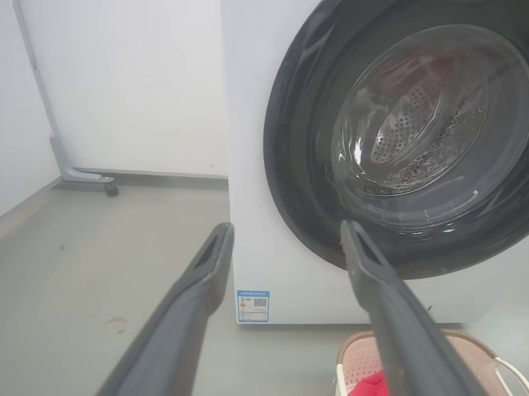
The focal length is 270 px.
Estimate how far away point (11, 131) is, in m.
0.854
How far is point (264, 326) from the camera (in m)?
0.646
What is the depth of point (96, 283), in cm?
72.1
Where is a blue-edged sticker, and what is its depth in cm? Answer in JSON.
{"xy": [254, 307], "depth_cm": 58.8}
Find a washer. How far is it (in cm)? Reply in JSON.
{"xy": [422, 109], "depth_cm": 38.4}
